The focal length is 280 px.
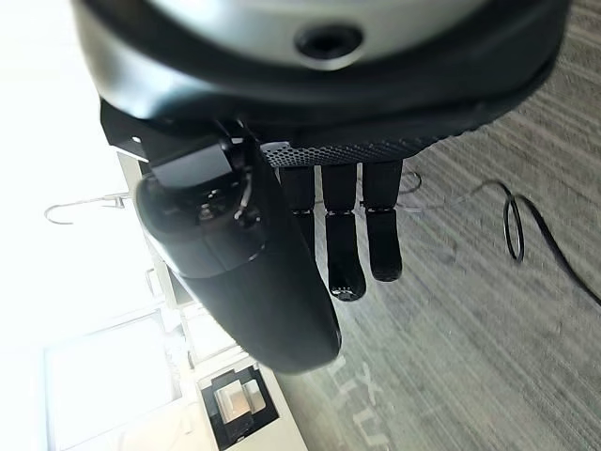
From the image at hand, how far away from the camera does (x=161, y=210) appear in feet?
0.208

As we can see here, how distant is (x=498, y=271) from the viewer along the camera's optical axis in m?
0.703

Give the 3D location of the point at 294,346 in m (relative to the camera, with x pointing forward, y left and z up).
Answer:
(0.081, 0.001, -0.031)

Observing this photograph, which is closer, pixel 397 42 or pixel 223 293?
pixel 397 42

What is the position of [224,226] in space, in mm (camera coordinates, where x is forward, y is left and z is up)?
(62, 16, 2)

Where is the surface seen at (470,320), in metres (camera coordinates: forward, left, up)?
(0.798, -0.482, -0.238)

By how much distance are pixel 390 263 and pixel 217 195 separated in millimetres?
119

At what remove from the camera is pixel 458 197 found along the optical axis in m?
0.755

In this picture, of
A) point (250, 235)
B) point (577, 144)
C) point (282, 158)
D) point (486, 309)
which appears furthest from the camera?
point (486, 309)

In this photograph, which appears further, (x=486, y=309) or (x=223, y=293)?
(x=486, y=309)

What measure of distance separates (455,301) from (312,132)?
0.912 m

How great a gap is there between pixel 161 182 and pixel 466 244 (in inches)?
33.42

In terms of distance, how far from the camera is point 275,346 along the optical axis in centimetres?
7.9

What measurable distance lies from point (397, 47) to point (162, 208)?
5.5 cm

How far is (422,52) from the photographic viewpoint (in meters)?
0.046

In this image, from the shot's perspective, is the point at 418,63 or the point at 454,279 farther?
the point at 454,279

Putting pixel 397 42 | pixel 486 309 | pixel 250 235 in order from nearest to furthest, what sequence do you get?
pixel 397 42
pixel 250 235
pixel 486 309

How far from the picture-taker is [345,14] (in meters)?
0.041

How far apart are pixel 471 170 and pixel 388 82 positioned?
2.620 ft

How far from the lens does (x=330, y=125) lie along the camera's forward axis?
0.199 ft

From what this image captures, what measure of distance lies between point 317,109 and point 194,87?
2.2 centimetres

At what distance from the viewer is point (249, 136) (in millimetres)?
65

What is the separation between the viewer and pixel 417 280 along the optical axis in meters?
0.945
